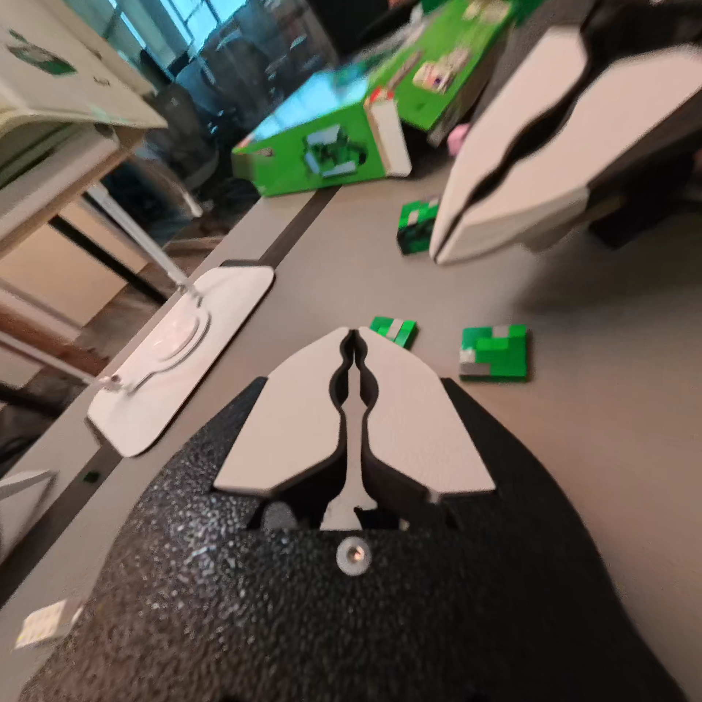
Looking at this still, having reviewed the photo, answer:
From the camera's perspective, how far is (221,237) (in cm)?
260.7

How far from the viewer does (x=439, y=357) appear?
0.584 ft

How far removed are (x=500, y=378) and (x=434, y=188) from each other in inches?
8.48

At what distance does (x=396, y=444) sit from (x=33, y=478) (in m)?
0.380

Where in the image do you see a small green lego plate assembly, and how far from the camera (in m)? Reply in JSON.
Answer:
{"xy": [395, 331], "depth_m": 0.196}

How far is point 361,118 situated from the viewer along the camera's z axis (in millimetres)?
293

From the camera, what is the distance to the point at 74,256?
2764 millimetres

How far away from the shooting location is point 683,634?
0.288 ft

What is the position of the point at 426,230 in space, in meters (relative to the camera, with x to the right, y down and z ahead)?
(0.058, -0.092, 0.225)

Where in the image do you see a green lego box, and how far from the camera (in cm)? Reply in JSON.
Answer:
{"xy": [315, 152], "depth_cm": 35.9}

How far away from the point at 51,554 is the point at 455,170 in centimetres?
37.9

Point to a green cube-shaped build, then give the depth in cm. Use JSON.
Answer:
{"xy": [416, 226], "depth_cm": 23.3}

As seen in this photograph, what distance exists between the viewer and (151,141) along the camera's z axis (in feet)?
8.360

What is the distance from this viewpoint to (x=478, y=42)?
30.6 cm

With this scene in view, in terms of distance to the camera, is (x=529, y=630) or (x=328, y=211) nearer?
(x=529, y=630)

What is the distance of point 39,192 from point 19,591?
294 mm

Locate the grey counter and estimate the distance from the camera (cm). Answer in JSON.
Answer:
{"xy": [342, 243], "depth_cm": 30.4}

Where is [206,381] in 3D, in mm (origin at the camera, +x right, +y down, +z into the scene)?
(-134, 28, 271)

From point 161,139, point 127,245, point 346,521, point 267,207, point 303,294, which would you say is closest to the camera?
point 346,521

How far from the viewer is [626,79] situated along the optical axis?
0.098 m

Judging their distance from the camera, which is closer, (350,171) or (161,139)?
(350,171)
